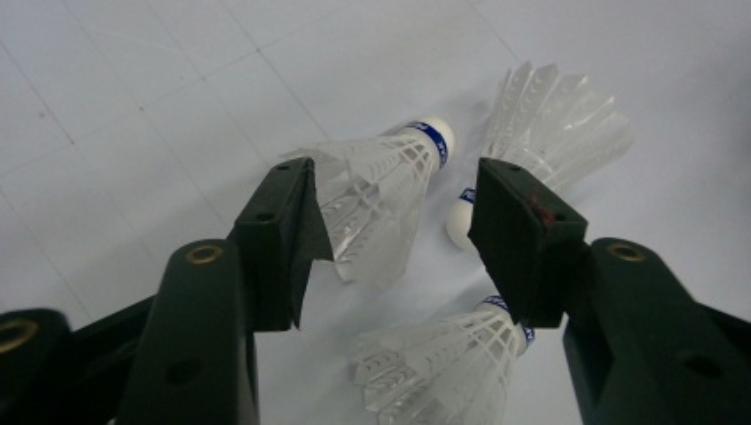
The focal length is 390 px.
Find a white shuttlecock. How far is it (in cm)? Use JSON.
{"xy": [434, 369], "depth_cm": 11.9}
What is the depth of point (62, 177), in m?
0.155
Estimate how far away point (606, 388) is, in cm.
6.2
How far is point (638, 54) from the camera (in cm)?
23.9
